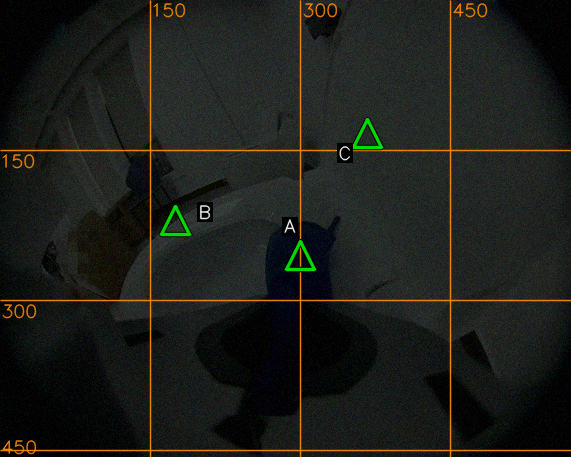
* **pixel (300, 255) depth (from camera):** 10 centimeters
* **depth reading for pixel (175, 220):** 128 centimeters
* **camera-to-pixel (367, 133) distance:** 15 centimeters
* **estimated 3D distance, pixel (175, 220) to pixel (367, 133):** 181 centimeters
